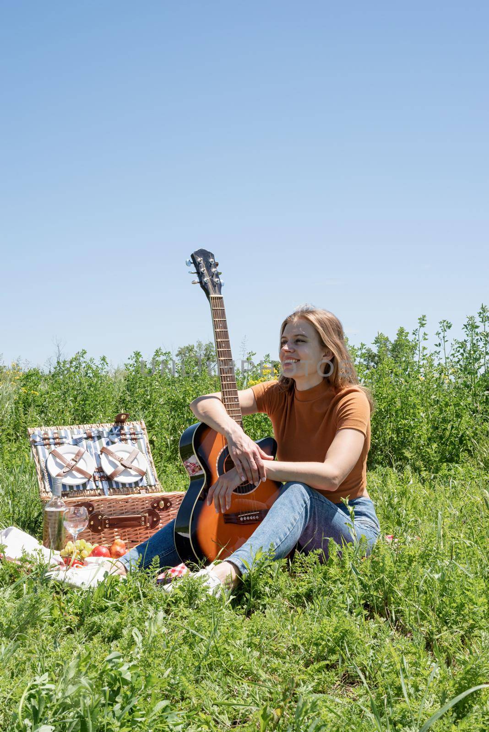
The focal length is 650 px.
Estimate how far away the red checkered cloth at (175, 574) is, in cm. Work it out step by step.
Edges: (156, 582), (187, 567)
True size: about 17.3 cm
Size in the image = sqrt((187 - 156)^2 + (582 - 567)^2) = 34 px
Distance from the camera = focal length * true size / size in the image = 650 * 17.3 / 34 = 330.7 cm
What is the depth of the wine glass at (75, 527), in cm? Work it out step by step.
Edges: (75, 507), (75, 557)
True size: about 33.2 cm
Size in the image = 557 - 507 = 50 px
Distance from the camera = focal length * true size / size in the image = 650 * 33.2 / 50 = 431.6 cm
